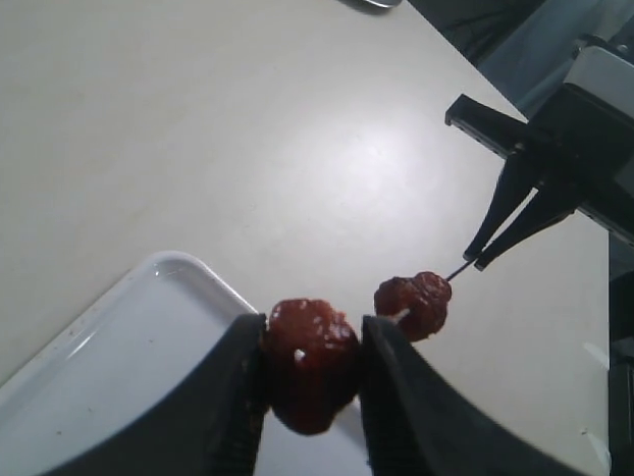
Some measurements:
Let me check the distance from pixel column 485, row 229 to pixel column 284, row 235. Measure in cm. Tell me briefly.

I get 16.5cm.

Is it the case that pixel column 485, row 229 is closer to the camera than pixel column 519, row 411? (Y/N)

Y

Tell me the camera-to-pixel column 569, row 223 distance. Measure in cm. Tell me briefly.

75.4cm from the camera.

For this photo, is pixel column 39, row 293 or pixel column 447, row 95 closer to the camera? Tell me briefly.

The closer one is pixel column 39, row 293.

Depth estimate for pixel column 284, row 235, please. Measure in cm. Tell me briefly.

Pixel column 284, row 235 sits about 42.4cm away.

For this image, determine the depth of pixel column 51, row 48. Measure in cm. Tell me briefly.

I'd say 38.3cm.

